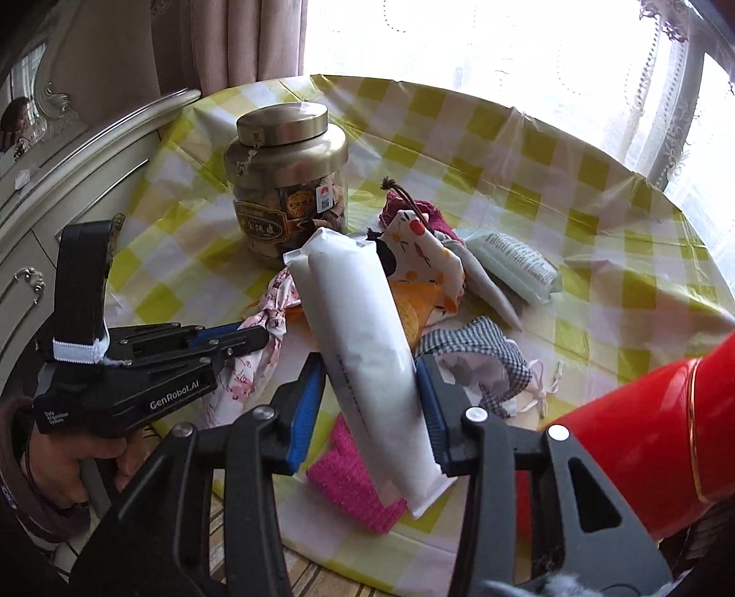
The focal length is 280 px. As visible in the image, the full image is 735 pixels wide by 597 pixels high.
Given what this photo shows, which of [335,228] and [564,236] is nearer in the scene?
[335,228]

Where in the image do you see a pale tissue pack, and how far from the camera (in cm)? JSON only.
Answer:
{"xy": [515, 267], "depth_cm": 28.1}

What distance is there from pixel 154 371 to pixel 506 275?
0.32m

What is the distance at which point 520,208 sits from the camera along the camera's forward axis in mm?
406

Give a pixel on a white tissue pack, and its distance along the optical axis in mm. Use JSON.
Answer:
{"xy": [368, 349], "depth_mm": 107}

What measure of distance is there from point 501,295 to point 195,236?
15.52 inches

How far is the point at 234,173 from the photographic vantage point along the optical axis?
230 millimetres

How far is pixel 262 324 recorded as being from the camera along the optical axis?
204mm

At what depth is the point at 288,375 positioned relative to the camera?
240 mm

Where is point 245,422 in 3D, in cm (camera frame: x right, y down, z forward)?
(-3.8, 4.1, 7.2)

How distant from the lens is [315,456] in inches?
7.68

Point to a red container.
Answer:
(643,432)

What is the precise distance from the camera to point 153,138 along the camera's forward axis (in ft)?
1.07

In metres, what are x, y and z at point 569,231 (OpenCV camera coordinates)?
(0.322, -0.087, 0.373)

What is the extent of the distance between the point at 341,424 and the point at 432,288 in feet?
0.49

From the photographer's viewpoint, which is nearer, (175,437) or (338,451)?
(175,437)

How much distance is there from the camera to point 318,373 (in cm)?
10.6

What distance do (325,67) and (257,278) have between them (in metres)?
0.51

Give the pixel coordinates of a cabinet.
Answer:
(69, 184)

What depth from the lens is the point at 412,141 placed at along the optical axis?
45.5 cm

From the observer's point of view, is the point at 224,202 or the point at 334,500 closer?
the point at 334,500
